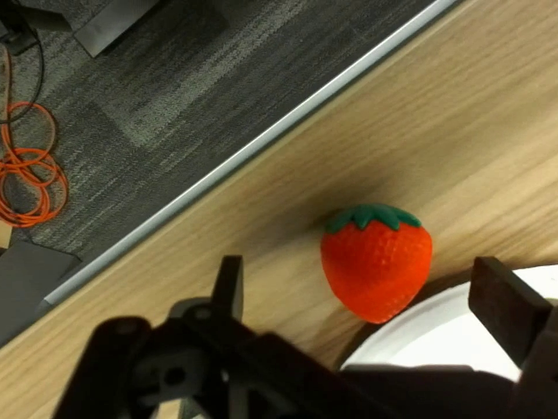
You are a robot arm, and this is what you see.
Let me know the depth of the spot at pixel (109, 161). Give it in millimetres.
1253mm.

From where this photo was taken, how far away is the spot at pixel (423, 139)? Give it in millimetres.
189mm.

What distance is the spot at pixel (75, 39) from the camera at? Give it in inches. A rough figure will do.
44in.

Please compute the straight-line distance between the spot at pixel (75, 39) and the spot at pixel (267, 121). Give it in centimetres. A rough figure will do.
55cm.

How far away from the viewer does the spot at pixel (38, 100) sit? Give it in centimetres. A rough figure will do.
118cm.

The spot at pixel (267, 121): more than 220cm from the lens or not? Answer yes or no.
No.

